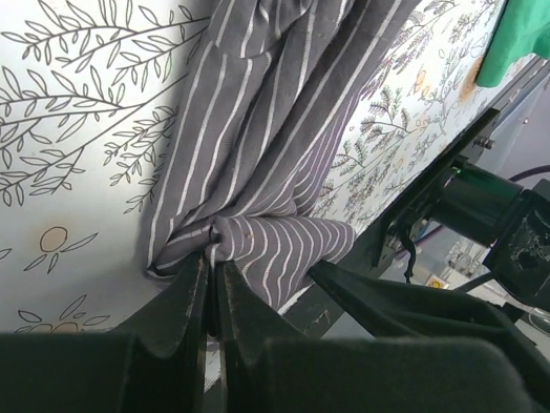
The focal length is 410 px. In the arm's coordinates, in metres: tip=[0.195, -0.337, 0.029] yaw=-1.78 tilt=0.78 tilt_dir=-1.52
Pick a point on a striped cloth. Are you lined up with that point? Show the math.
Striped cloth: at (301, 29)
Going straight down, the gripper lands at: (183, 239)
Offset right in the picture ≈ 0.022 m
Offset up in the picture ≈ 0.078 m
Picture right, in the arm's axes = (cos(yaw), sin(yaw)) = (cos(-1.78), sin(-1.78)) = (-0.208, -0.978)
Picture up, in the arm's axes = (-sin(yaw), cos(yaw)) = (0.978, -0.208)
Move = offset right * picture right + offset up * picture up = 0.022 * (-0.208, -0.978) + 0.078 * (0.978, -0.208) = (0.072, -0.038) m
Goal = tip + move = (0.195, -0.337) + (0.072, -0.038) = (0.267, -0.375) m
Distance to move = sqrt(0.072^2 + (-0.038)^2) = 0.081 m
Lined up (within 0.02 m)? 0.081 >= 0.02, so no
